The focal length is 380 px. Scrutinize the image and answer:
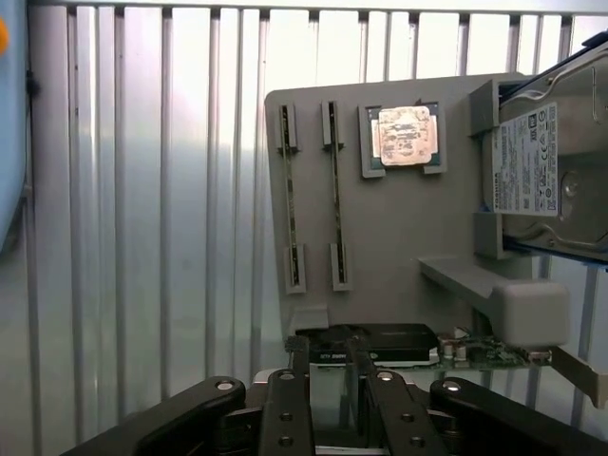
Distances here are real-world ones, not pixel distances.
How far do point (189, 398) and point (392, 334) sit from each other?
19.0 centimetres

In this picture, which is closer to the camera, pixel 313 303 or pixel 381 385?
pixel 381 385

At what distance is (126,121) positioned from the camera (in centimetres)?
31.0

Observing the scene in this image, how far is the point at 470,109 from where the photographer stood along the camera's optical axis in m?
0.290

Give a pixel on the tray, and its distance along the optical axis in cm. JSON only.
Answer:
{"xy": [380, 238], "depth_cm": 30.2}

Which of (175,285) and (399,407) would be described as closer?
(399,407)

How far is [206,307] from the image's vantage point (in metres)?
0.320

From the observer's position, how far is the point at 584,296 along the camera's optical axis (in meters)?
0.309

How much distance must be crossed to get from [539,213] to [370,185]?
0.120m

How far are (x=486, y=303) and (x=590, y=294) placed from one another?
0.632 feet

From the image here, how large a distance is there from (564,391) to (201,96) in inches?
15.53

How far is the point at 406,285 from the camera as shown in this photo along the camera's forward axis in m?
0.304

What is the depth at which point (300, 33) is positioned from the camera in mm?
300

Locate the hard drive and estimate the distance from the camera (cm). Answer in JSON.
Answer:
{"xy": [556, 161], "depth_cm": 20.1}

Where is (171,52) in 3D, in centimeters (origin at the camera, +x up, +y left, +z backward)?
(14.8, 10.8, -30.6)

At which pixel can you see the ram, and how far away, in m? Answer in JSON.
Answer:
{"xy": [292, 195], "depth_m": 0.300}

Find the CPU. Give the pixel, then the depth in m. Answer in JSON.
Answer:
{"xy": [404, 133], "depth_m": 0.282}

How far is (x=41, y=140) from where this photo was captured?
313mm

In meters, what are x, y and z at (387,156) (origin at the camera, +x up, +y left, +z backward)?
(0.058, -0.064, -0.285)

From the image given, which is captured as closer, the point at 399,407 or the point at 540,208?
the point at 399,407

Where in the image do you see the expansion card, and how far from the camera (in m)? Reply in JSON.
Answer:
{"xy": [380, 343], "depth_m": 0.244}

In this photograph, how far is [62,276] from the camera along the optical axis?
322mm
